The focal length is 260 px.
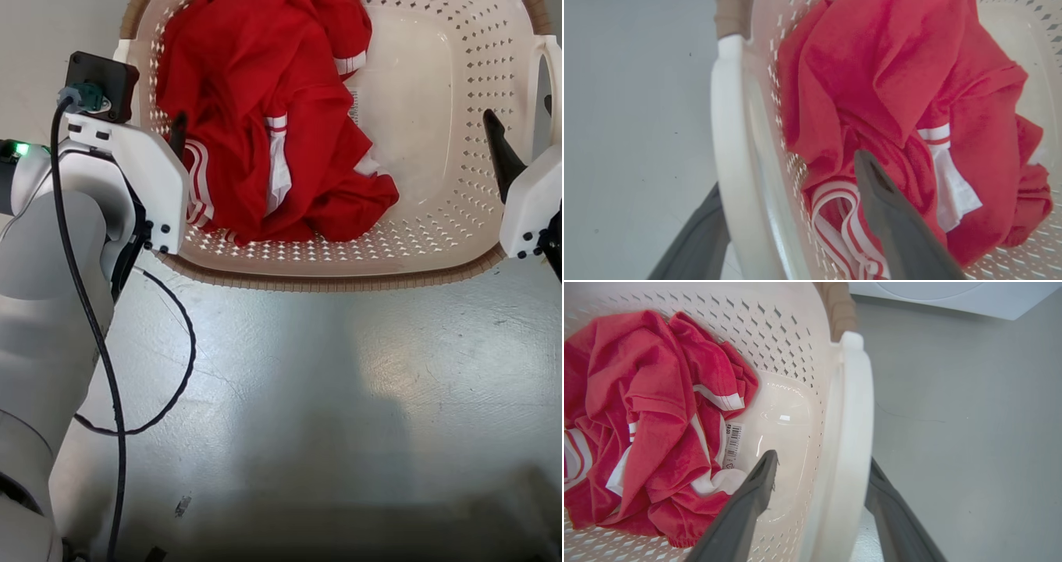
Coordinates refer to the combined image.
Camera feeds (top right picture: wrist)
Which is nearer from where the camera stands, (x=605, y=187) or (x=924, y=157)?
(x=924, y=157)

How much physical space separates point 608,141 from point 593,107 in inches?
1.29

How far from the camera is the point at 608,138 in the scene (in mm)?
220

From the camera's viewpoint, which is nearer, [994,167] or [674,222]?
[994,167]

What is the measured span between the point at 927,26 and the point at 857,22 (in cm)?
4.0

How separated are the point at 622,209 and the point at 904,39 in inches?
10.12

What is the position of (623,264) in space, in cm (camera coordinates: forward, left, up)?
(23.0, 16.6, -10.9)

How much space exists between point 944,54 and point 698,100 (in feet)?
0.622

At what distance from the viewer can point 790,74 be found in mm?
133

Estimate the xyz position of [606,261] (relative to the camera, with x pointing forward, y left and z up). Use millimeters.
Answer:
(229, 181, -107)

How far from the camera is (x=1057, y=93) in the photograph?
23.1 cm

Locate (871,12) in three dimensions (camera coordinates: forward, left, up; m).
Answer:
(0.125, -0.028, 0.063)

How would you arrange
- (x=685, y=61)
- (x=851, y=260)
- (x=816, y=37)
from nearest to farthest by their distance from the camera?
(x=816, y=37), (x=851, y=260), (x=685, y=61)

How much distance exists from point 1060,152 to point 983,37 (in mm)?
173

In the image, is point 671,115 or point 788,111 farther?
point 671,115

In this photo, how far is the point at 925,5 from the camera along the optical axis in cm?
13.3

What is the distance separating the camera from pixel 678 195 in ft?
0.750

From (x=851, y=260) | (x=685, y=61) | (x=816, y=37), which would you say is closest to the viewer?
(x=816, y=37)

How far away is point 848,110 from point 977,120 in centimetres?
7.5

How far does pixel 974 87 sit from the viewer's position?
14.4cm

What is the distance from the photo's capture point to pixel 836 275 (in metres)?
0.156

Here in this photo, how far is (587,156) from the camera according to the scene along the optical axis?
220 mm

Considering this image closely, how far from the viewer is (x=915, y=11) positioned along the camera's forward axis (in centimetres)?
12.9
